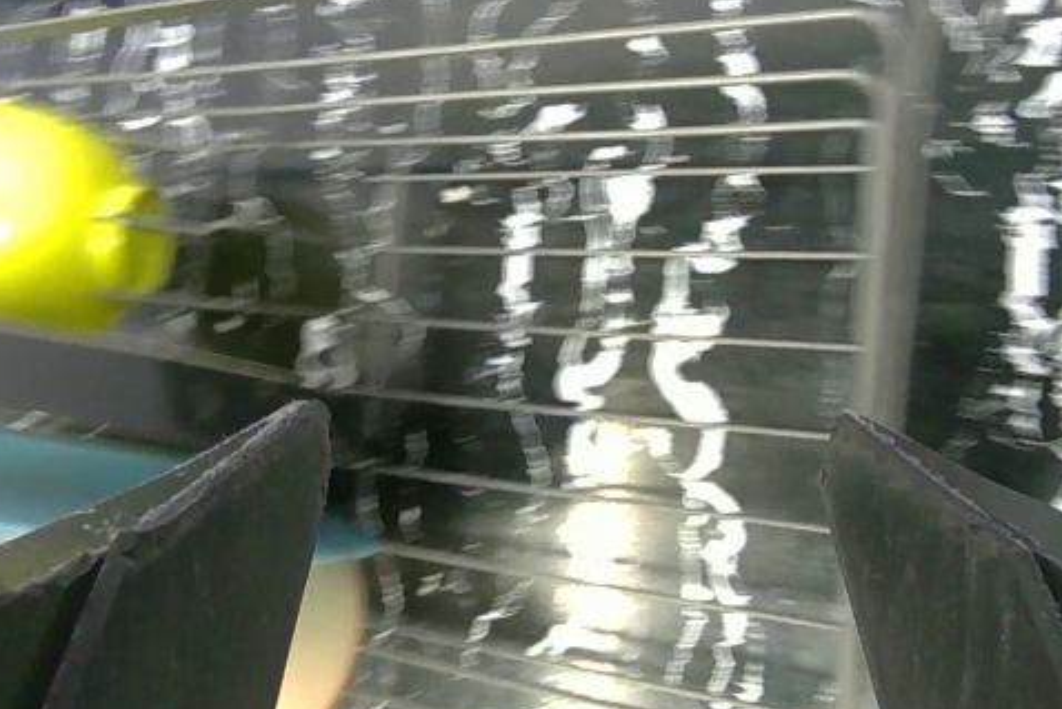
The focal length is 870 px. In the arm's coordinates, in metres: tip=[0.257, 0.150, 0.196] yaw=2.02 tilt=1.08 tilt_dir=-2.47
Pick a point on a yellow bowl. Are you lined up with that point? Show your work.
Yellow bowl: at (23, 198)
Where the gripper would land if lowered straight down: (769, 447)
Error right in the picture ≈ -0.260 m
Error up in the picture ≈ 0.098 m
Picture right, in the arm's axes = (cos(yaw), sin(yaw)) = (cos(2.02), sin(2.02)) = (-0.434, 0.901)
Picture up, in the arm's axes = (-sin(yaw), cos(yaw)) = (-0.901, -0.434)
Move = error right × picture right + error up × picture up = -0.260 × (-0.434, 0.901) + 0.098 × (-0.901, -0.434) = (0.025, -0.277) m
Target = tip + move = (0.257, 0.150) + (0.025, -0.277) = (0.282, -0.127) m
Distance to move = √(0.025² + (-0.277)²) = 0.278 m
Lined up (within 0.02 m)? 0.278 ≥ 0.02, so no
